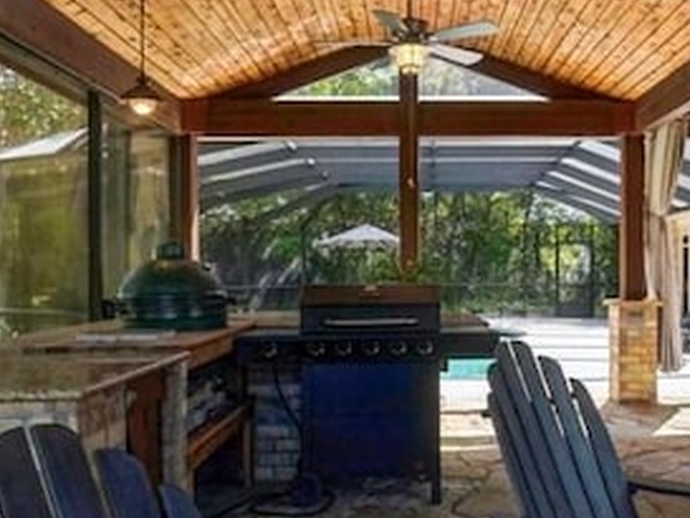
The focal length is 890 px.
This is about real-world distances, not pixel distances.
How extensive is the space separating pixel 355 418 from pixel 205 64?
3421mm

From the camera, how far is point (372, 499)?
188 inches

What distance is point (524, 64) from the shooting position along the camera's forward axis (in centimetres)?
748

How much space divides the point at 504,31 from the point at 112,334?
158 inches

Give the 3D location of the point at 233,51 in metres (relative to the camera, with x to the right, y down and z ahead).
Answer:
(-0.83, -1.59, 6.83)

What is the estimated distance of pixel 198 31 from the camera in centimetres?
615

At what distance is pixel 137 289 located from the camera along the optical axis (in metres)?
4.43

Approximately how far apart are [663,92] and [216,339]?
4.40 metres

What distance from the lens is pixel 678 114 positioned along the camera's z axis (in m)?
6.81

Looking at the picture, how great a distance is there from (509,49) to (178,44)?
2702mm

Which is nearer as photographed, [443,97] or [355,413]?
[355,413]

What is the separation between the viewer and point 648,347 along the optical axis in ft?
24.6

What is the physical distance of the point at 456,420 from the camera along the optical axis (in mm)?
6850

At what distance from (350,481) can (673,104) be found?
3713 mm

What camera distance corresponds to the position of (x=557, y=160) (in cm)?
1074

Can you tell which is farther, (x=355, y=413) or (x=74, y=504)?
(x=355, y=413)

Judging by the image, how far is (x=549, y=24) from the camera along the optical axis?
6.26 metres

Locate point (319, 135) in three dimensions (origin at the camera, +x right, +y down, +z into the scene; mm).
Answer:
(-207, -1100, 7860)

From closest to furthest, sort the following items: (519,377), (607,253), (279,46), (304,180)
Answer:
(519,377), (279,46), (304,180), (607,253)

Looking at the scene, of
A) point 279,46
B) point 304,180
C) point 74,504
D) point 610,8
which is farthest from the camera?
point 304,180

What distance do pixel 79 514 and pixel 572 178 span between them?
38.3 ft

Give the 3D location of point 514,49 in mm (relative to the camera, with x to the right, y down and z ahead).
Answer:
(1410, -1744, 7187)

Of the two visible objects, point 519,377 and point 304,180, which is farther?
point 304,180
